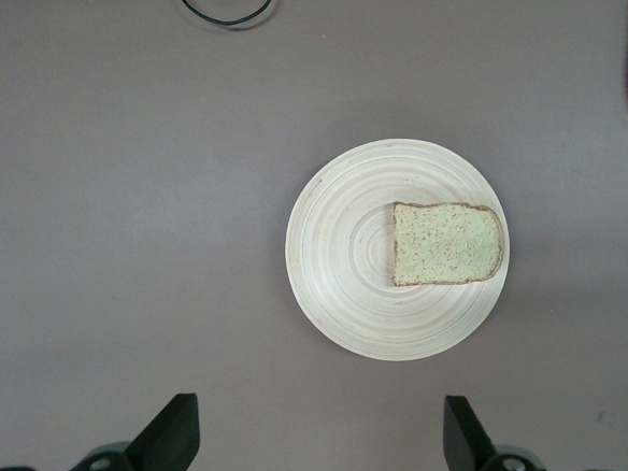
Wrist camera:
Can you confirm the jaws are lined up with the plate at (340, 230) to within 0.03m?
no
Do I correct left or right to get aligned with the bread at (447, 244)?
right
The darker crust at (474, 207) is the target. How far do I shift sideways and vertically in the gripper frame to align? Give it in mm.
right by 176mm, then up by 101mm
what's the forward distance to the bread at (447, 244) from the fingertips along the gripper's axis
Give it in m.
approximately 0.403m
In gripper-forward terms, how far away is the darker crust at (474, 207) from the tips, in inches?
approximately 15.5in
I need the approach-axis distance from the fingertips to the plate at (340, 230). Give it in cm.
approximately 43.2cm
